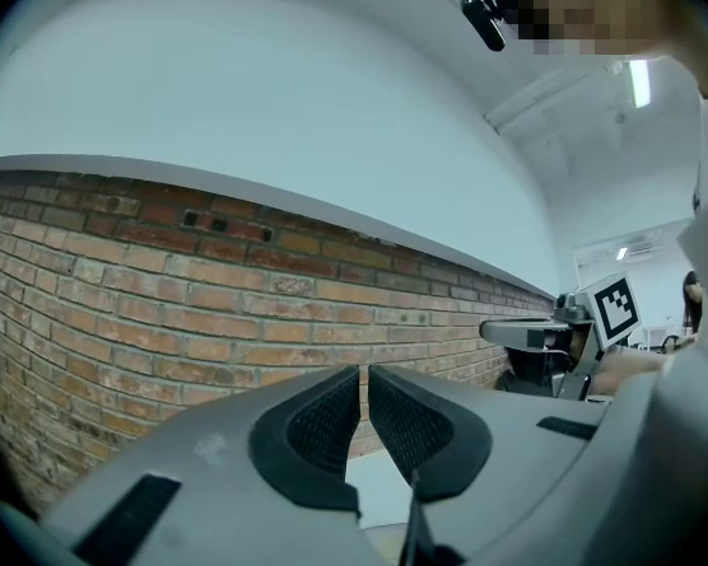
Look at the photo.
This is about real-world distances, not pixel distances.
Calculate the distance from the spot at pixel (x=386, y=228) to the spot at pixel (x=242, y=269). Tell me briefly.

The distance is about 36.5 centimetres.

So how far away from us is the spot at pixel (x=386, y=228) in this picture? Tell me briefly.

47.3 centimetres.

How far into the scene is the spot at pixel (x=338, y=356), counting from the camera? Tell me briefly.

The spot at pixel (x=338, y=356) sits about 49.6 centimetres away.

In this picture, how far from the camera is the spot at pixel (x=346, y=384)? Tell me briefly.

The spot at pixel (x=346, y=384) sits about 9.5 centimetres away.

